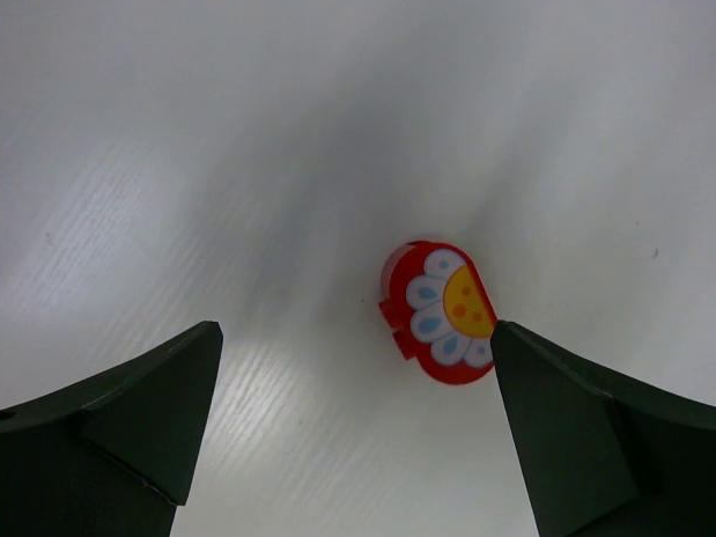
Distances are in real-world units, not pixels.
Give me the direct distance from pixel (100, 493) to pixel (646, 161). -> 10.0in
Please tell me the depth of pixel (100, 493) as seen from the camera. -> 3.2in
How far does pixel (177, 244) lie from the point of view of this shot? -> 8.3in
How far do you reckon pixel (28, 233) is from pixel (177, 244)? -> 2.6in
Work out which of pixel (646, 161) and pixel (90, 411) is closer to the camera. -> pixel (90, 411)
